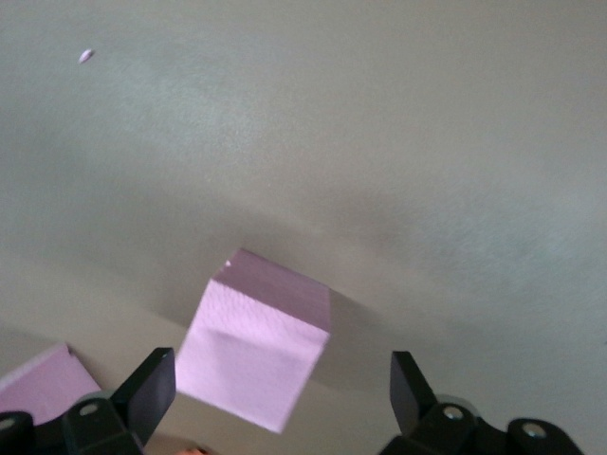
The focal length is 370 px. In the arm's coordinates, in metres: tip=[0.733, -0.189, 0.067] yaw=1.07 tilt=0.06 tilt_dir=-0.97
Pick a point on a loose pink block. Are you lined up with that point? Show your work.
Loose pink block: pixel (255, 353)
Spot straight below the gripper: (285, 360)
Gap right in the picture ≈ -0.014 m
Gap up in the picture ≈ 0.003 m
Picture right, in the arm's axes = (cos(yaw), sin(yaw)) = (cos(1.07), sin(1.07)) = (0.480, 0.877)
Picture up, in the arm's axes = (-sin(yaw), cos(yaw)) = (-0.877, 0.480)
Move = gap right × picture right + gap up × picture up = -0.014 × (0.480, 0.877) + 0.003 × (-0.877, 0.480) = (-0.009, -0.011) m
Target = tip + move = (0.733, -0.189) + (-0.009, -0.011) = (0.724, -0.200) m
Distance to move = √((-0.009)² + (-0.011)²) = 0.014 m
Lined up (within 0.02 m)? 0.014 < 0.02, so yes
